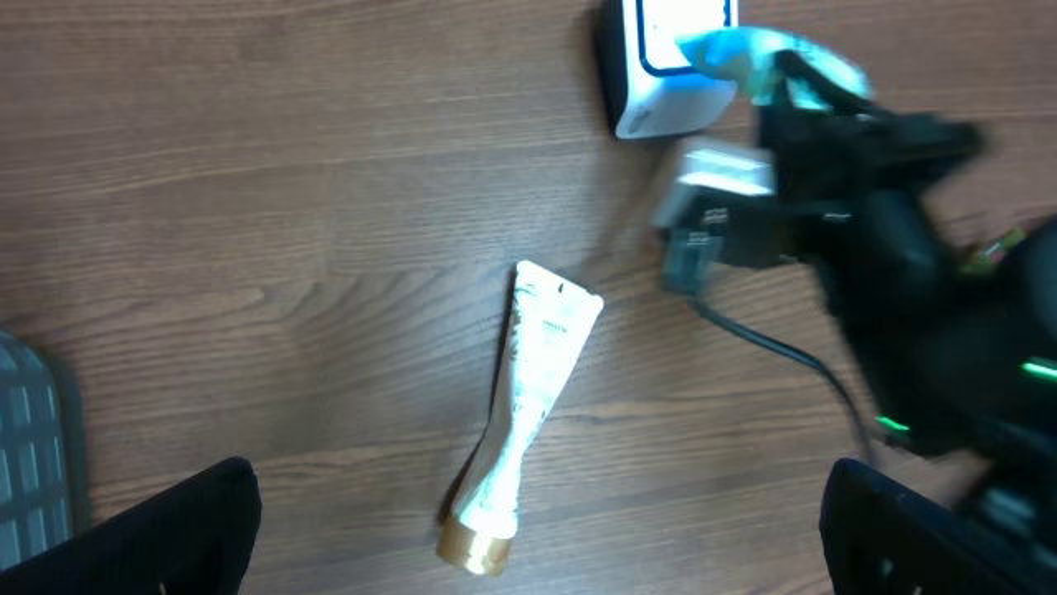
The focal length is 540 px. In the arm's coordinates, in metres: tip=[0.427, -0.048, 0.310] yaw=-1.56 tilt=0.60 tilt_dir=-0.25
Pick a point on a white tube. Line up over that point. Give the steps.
White tube: pixel (555, 308)
Spot straight below the gripper: (455, 391)
Gap right in the image ≈ 0.070 m
Gap up in the image ≈ 0.062 m
Image right, in the arm's axes = (cos(yaw), sin(yaw)) = (cos(-1.56), sin(-1.56)) = (0.011, -1.000)
Image up, in the arm's axes = (-sin(yaw), cos(yaw)) = (1.000, 0.011)
Move = gap right × image right + gap up × image up = 0.070 × (0.011, -1.000) + 0.062 × (1.000, 0.011) = (0.063, -0.069) m
New position = tip + move = (0.427, -0.048) + (0.063, -0.069) = (0.490, -0.117) m
Length of the move = √(0.063² + (-0.069)²) = 0.093 m
Already lined up (within 0.02 m)? 0.093 ≥ 0.02, so no
